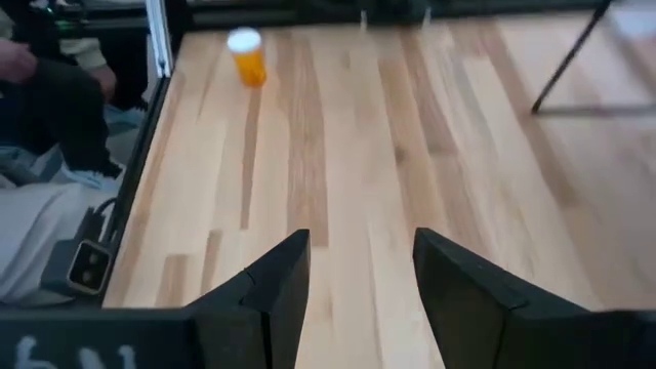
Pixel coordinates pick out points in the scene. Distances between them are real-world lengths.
measured distance pixel x=537, y=170 to pixel x=555, y=211: 2.2 inches
measured distance pixel x=612, y=293 to pixel x=226, y=215: 16.2 inches
measured distance pixel x=341, y=72 to pixel x=554, y=249: 14.4 inches
lens-to-pixel x=341, y=72 distance: 20.0 inches
depth reading for pixel x=554, y=249: 13.8 inches
